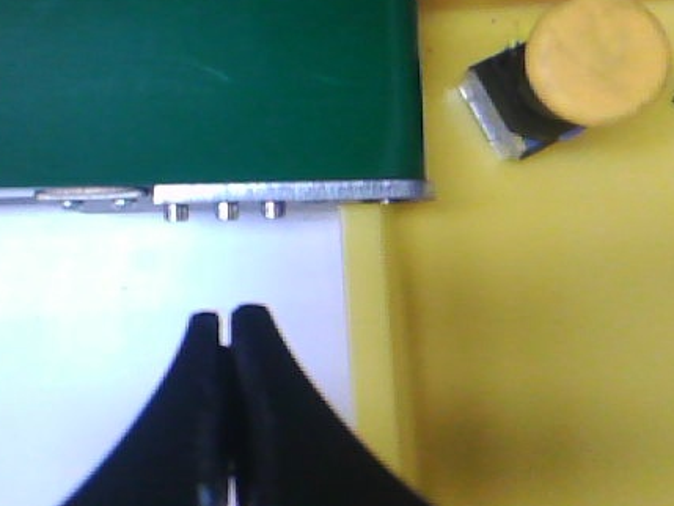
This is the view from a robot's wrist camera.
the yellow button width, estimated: 4 centimetres
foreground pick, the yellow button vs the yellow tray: the yellow button
